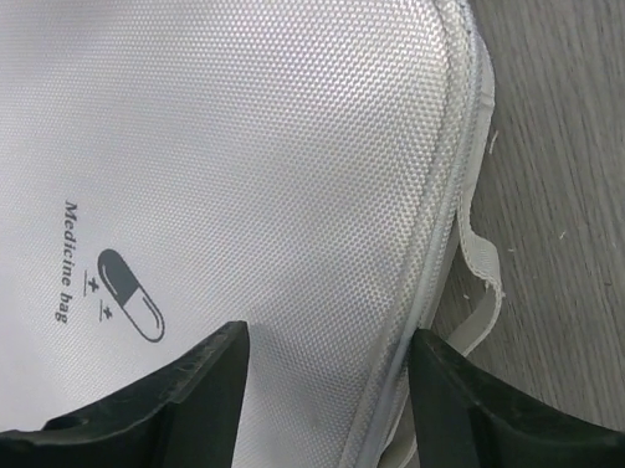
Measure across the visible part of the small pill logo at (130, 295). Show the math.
Physical size ~ 4.0 cm
Opposite edges: (101, 254), (161, 339)
Size in the image = sqrt((161 - 101)**2 + (339 - 254)**2) = 104 px
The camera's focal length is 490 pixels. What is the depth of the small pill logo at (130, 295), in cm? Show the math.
Distance from the camera = focal length * physical size / size in the image = 490 * 4.0 / 104 = 18.8 cm
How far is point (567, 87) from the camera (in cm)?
19.1
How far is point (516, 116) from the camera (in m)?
0.201
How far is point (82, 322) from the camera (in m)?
0.197
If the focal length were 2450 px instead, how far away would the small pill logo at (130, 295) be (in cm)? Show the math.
Distance from the camera = focal length * physical size / size in the image = 2450 * 4.0 / 104 = 94.2 cm
